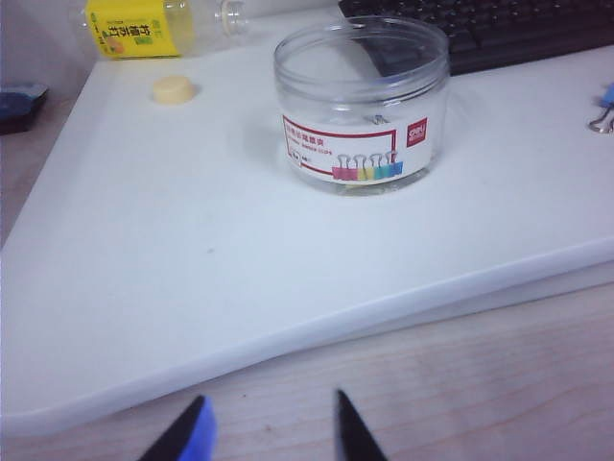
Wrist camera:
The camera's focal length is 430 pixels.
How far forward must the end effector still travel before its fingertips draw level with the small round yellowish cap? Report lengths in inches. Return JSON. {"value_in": 12.4}
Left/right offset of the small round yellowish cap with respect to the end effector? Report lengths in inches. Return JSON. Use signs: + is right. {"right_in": -4.4}
